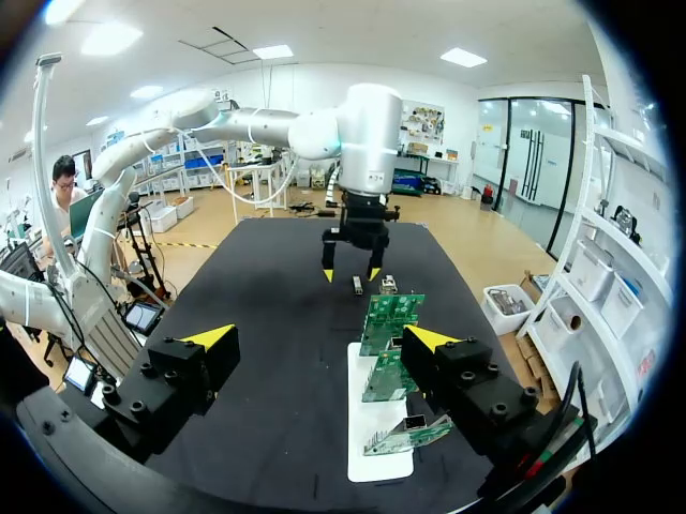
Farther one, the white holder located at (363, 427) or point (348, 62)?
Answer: Point (348, 62), it's more distant.
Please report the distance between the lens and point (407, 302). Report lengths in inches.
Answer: I'd say 9.7 inches.
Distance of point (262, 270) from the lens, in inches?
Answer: Around 20.8 inches.
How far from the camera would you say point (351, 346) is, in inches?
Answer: I'd say 13.6 inches.
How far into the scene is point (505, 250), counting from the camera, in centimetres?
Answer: 211.6 centimetres.
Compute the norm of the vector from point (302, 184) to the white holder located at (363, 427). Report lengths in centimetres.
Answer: About 380.1 centimetres.
